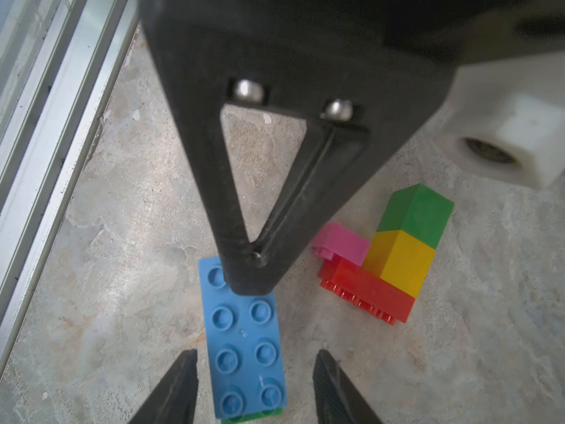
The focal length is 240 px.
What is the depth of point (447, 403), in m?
0.211
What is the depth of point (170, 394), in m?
0.071
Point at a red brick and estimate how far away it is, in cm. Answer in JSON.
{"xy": [364, 293], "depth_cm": 17.8}
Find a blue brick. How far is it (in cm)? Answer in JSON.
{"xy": [243, 337], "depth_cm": 9.7}
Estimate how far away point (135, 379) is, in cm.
18.7
